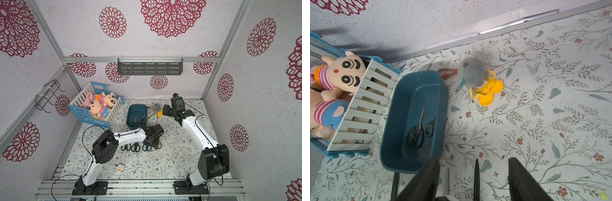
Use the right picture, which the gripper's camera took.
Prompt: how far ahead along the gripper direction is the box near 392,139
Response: Around 0.201 meters to go.

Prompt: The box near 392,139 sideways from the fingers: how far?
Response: Something like 0.233 meters to the left.

